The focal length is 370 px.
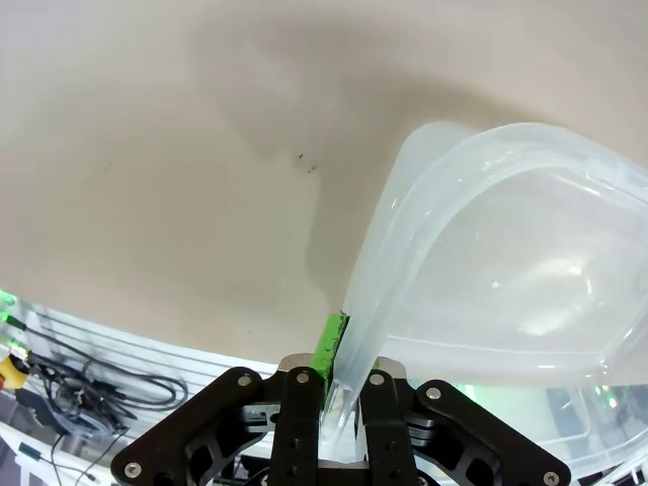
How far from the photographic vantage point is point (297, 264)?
0.203 meters

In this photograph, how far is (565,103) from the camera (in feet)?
0.486

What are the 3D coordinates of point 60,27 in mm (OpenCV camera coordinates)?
(-131, -109, 123)

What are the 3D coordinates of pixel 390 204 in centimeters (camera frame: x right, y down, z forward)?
(3.3, -2.2, 18.0)

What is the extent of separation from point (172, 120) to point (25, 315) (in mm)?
475

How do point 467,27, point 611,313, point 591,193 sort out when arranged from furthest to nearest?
1. point 611,313
2. point 591,193
3. point 467,27

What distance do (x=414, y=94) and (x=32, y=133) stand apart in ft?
0.672

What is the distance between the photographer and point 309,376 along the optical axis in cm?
10.9

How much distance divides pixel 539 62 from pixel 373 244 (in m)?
0.127

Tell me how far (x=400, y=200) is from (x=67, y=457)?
79.7cm

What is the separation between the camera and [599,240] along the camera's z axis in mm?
183

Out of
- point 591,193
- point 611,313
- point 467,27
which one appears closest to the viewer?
point 467,27

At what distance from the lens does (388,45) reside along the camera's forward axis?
139 mm

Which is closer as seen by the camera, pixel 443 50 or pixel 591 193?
pixel 443 50

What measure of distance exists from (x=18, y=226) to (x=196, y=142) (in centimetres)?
15.2

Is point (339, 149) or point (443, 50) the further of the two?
point (339, 149)

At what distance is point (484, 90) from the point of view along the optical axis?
0.487 ft

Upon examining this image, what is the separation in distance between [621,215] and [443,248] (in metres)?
0.123

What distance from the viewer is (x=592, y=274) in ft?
0.652

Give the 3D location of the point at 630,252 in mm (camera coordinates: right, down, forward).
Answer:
(209, 3, 188)

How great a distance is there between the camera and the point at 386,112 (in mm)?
156

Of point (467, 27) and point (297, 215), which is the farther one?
point (297, 215)

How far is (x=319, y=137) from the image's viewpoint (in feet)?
0.534
